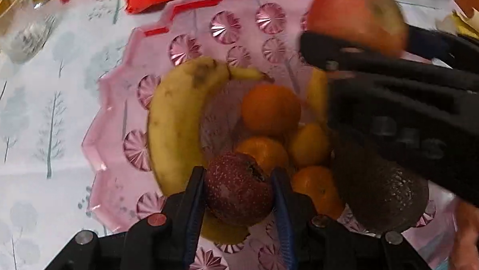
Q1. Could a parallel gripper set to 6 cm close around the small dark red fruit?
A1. Yes

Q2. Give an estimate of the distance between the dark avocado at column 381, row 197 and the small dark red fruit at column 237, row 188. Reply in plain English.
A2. About 8.6 cm apart.

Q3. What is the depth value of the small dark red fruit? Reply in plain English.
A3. Around 9.9 cm.

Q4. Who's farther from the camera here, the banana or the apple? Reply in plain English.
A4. The banana is farther.

